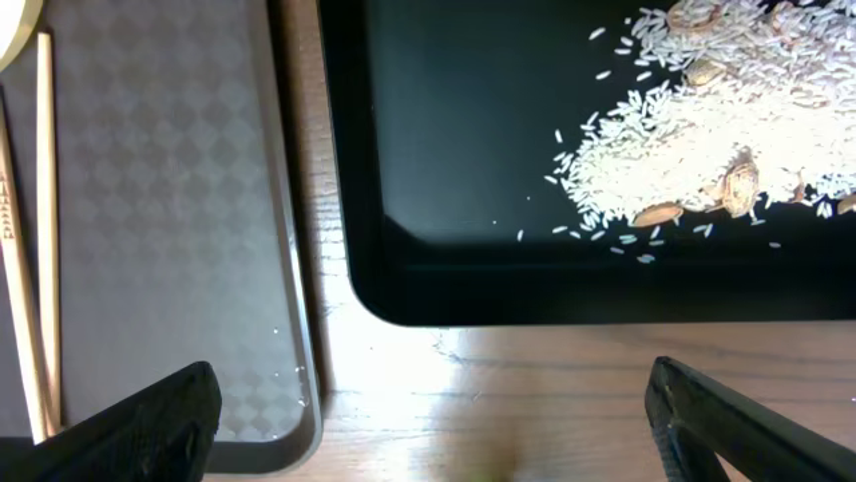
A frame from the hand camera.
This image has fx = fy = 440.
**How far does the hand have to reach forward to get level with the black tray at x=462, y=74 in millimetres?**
130 mm

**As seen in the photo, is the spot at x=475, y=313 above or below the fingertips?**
above

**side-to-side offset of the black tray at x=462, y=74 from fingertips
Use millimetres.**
16 mm to the right

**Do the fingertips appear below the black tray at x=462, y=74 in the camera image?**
yes

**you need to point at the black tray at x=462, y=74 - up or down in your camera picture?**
up

